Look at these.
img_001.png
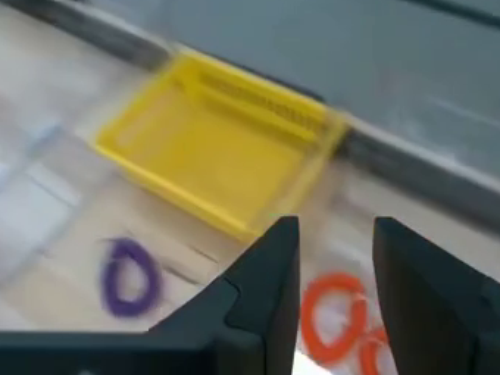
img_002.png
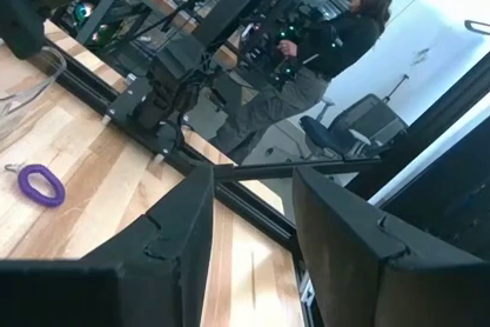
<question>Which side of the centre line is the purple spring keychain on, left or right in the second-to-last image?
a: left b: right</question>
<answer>a</answer>
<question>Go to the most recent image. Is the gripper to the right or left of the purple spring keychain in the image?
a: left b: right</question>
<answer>b</answer>
